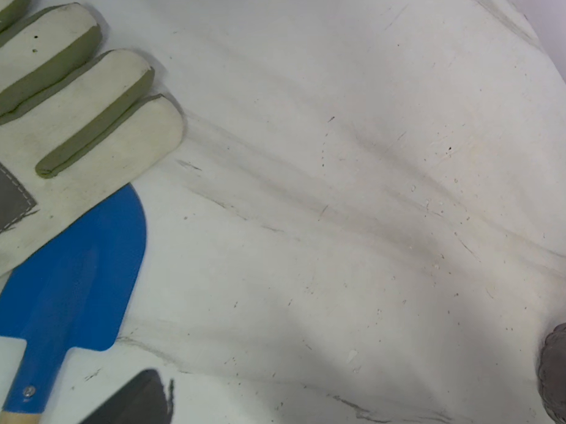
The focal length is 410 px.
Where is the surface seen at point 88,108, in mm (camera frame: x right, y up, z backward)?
(-116, 63, -285)

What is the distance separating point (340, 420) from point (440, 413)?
0.098 meters

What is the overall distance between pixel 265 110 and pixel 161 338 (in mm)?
166

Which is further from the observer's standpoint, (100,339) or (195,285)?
(195,285)

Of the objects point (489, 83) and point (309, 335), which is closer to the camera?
point (309, 335)

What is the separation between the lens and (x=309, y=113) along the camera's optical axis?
0.345 m

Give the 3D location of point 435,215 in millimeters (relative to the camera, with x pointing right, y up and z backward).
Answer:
(146, -3, -376)

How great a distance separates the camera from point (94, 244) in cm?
28.8

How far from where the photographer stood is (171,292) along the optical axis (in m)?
0.301

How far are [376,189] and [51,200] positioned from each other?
229 mm

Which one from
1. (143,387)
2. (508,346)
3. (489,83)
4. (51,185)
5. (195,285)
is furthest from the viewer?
(489,83)

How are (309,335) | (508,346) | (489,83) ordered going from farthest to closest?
1. (489,83)
2. (508,346)
3. (309,335)

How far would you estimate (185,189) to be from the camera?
1.017 ft

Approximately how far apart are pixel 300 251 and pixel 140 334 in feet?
0.374

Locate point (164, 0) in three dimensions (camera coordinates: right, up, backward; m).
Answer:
(-0.085, 0.148, -0.318)

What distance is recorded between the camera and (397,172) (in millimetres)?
367

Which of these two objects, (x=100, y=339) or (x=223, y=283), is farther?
(x=223, y=283)

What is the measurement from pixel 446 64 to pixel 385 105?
0.098 m

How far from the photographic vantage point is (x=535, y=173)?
0.426 meters

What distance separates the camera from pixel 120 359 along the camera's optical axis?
0.952 ft

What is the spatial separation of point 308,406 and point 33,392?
165 mm

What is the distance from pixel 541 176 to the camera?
1.406 ft

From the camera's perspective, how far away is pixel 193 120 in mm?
317
